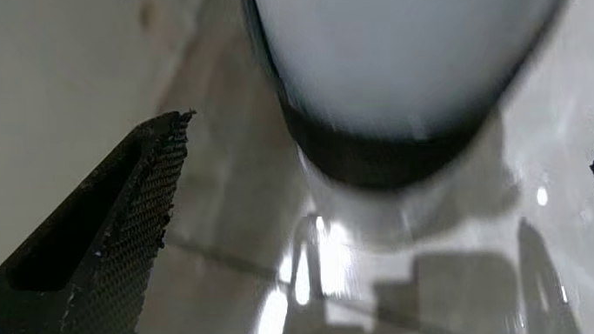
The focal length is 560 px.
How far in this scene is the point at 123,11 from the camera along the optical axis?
0.880ft

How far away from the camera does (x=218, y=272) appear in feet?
0.882

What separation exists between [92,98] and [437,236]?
0.173 meters

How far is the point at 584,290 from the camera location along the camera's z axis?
0.799 feet

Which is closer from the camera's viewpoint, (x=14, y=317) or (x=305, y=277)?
(x=14, y=317)

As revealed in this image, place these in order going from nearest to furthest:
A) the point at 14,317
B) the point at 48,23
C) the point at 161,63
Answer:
1. the point at 14,317
2. the point at 48,23
3. the point at 161,63

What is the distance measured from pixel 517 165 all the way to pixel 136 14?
0.200 meters

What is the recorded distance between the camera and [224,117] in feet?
0.945

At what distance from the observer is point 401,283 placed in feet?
0.842

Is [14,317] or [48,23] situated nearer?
[14,317]

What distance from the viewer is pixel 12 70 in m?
0.217

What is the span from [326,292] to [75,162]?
131 millimetres

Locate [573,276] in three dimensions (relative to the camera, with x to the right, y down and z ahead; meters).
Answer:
(0.126, 0.050, 0.246)

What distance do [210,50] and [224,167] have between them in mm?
66

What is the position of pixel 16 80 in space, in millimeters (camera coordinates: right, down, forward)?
(-107, -33, 220)

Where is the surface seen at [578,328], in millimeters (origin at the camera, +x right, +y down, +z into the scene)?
(126, 72, 240)

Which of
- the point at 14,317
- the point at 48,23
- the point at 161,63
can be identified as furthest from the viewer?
the point at 161,63

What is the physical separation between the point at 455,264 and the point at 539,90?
3.83 inches

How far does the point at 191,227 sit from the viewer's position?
276 mm

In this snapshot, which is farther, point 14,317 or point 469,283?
point 469,283

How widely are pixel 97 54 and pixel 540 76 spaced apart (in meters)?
0.214

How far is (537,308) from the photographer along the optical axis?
9.64 inches

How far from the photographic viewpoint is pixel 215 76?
295mm
